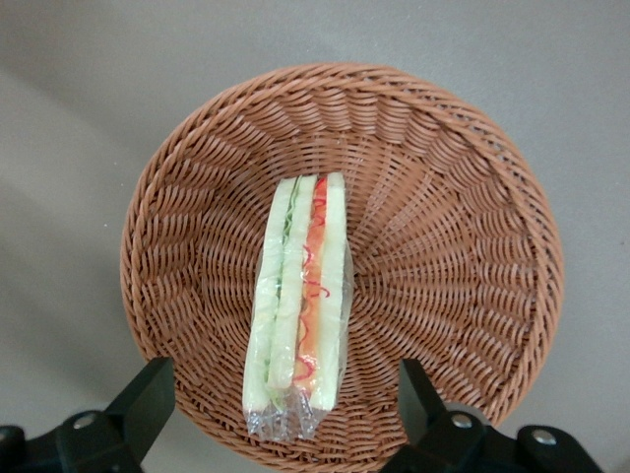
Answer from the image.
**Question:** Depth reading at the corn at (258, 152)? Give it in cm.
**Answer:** Not in view.

**Question:** What's the distance from my viewpoint to the reddish-brown wicker basket at (192, 206)? Give it in cm.
**Answer:** 28.3 cm.

**Question:** Measure the straight-line distance from point (412, 297) to point (145, 353). Give it in cm.
**Answer:** 20.4 cm.

